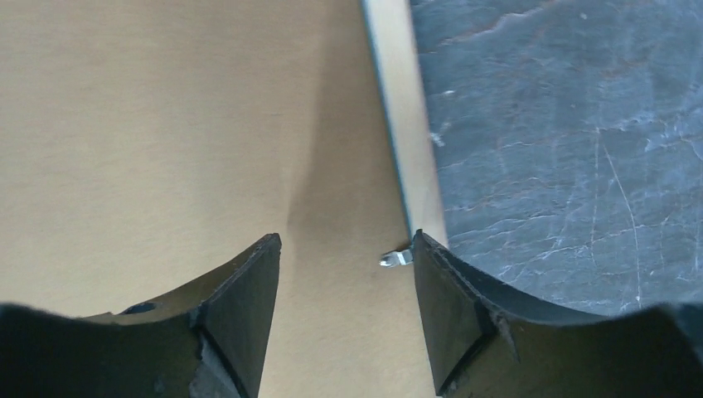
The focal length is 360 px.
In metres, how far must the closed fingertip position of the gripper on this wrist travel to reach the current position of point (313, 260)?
0.04

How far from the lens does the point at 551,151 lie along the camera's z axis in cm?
17.2

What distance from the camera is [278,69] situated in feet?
0.50

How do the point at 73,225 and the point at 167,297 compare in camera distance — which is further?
the point at 73,225

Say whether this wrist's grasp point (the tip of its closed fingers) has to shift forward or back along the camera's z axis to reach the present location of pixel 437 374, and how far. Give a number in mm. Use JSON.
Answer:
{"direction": "back", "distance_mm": 42}

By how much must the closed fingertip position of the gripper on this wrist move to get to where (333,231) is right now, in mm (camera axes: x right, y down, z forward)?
(-6, -1, 30)

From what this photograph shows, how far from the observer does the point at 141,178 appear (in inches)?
6.54

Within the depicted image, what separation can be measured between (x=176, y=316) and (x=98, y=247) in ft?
0.47

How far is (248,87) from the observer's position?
15.5 centimetres

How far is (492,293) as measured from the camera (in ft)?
0.27

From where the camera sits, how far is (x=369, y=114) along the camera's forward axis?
162mm

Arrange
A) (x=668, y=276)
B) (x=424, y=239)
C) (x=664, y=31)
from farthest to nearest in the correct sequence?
(x=668, y=276)
(x=664, y=31)
(x=424, y=239)

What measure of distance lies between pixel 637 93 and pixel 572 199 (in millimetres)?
56

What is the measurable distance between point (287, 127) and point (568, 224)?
0.15 m

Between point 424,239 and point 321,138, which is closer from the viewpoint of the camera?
point 424,239

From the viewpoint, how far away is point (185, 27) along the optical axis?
0.15 metres

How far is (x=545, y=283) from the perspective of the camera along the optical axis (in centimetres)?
19.6

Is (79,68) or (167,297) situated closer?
(167,297)

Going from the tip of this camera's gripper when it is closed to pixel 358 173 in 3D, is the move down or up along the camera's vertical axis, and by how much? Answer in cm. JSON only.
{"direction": "up", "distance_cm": 2.9}

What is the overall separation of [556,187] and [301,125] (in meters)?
0.13

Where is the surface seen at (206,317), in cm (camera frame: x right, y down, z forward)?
(-2.8, 2.3, 7.1)

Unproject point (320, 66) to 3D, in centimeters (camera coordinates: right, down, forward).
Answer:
(-1.3, -5.8, 15.4)

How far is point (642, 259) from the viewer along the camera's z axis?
194 millimetres

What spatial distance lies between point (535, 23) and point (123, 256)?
0.724 feet

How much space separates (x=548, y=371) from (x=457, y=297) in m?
0.03

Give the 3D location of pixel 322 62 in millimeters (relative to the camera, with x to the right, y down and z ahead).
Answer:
(-12, -59, 154)

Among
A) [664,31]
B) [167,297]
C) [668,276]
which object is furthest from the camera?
[668,276]
